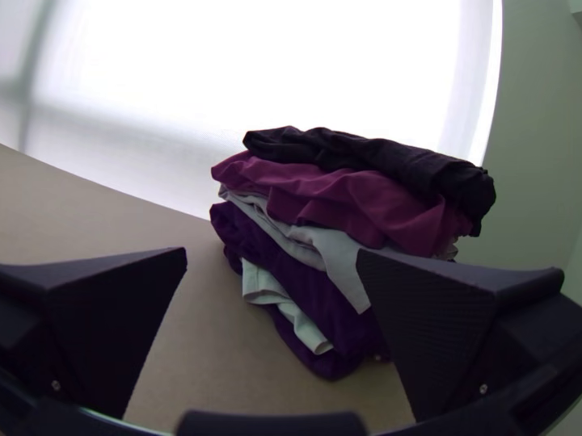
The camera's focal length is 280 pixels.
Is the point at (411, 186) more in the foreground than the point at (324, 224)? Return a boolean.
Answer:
True
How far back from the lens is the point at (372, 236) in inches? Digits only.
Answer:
9.2
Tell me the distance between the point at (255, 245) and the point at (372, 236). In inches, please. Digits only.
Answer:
6.1
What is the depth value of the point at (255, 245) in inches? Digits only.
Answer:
13.3
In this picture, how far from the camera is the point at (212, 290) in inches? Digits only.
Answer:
13.3
